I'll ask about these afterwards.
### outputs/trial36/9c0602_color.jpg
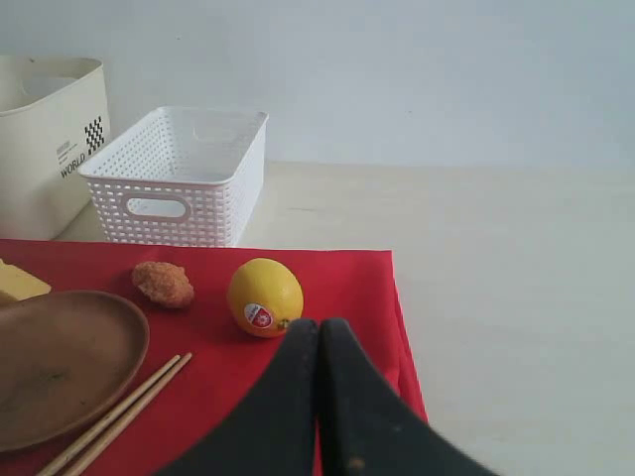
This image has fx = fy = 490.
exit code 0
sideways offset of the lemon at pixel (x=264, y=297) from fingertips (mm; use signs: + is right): -37
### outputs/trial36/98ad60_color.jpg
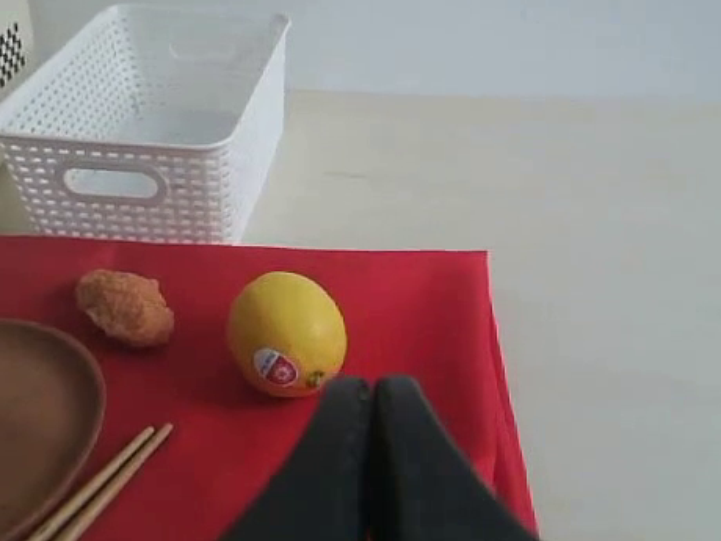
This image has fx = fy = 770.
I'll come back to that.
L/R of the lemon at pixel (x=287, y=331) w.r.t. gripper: left
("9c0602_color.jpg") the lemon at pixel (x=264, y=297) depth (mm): 363
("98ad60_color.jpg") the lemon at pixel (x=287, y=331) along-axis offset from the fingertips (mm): 222
